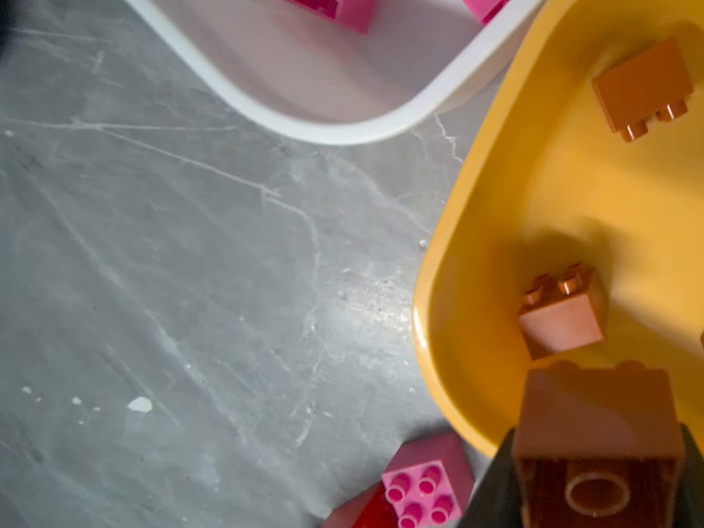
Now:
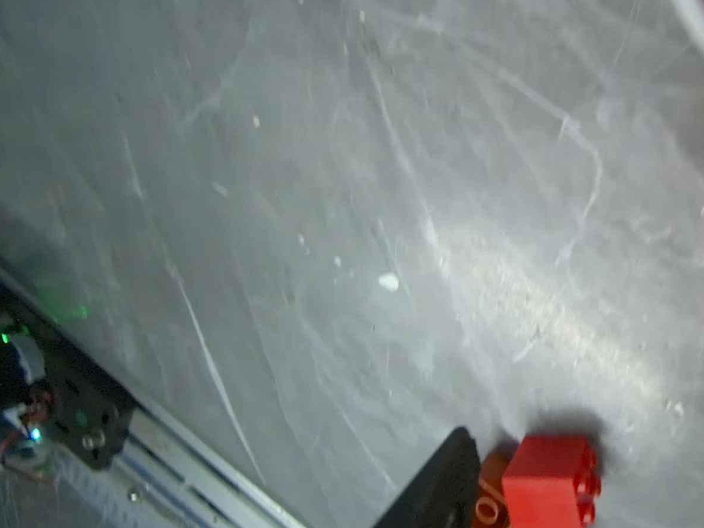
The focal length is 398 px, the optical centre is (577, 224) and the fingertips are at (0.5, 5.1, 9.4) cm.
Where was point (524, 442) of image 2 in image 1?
[328, 520]
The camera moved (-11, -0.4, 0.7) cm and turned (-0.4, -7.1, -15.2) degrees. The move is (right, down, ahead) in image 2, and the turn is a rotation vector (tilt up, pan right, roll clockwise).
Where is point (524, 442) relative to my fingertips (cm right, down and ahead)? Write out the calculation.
Match in image 1: (328, 520)
Lens distortion: small
With the camera's turn undone = (328, 520) rotated by (0.4, 7.1, 15.2) degrees = (331, 431)
Disparity in x = 331 - 524 = -193 px
Pixels from centre = 331 - 577 = -246 px
Depth = (focal length * move right - pixels from centre * move ahead) / disparity = (398 * (-11) - (-246) * 0.7) / (-193) = (-4378 - (-172.2)) / (-193) = -4205.8 / (-193) = 21.8 cm
Right of the camera ~ -2.9 cm
Down from the camera ~ 11.2 cm
Offset = (right, down, depth) - fingertips = (-2.9, 11.2, 21.8) - (0.5, 5.1, 9.4) = (-3.4, 6.1, 12.4) cm
Between the fingers? no
